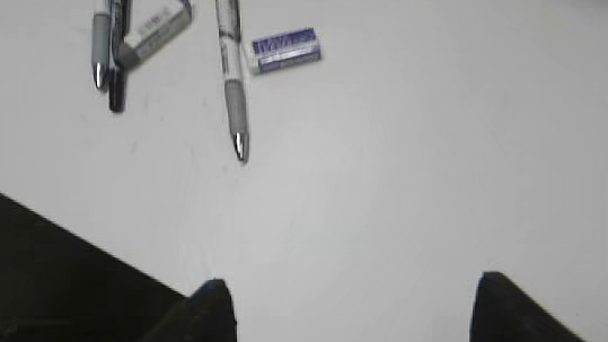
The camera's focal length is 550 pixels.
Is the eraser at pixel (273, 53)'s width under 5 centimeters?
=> Yes
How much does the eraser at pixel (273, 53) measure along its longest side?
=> Best guess, 4.7 centimeters.
